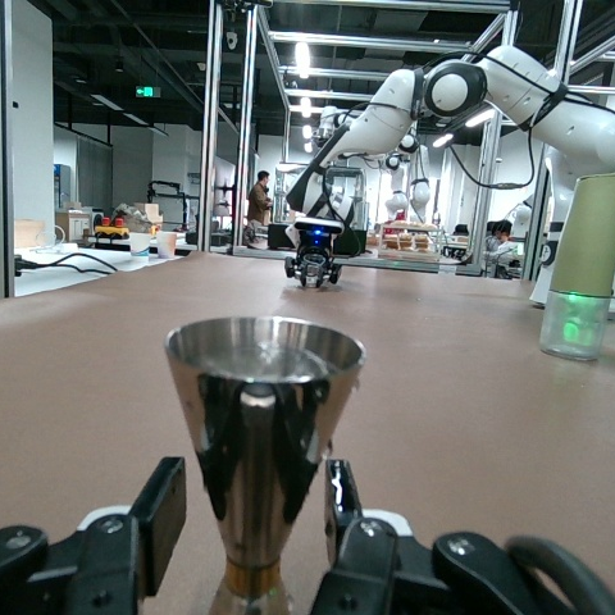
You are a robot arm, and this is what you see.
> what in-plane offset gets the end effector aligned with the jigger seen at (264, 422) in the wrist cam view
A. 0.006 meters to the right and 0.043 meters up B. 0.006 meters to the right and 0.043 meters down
A
